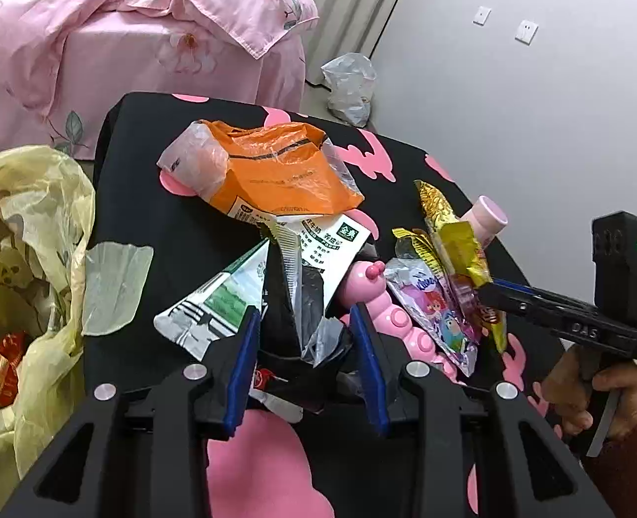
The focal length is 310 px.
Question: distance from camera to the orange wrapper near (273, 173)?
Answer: around 0.217 meters

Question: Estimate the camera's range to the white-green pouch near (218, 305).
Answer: around 0.144 meters

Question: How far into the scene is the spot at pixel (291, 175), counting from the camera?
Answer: around 0.226 meters

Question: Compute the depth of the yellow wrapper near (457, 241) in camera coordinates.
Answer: around 0.248 meters

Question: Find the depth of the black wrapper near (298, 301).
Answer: around 0.112 meters

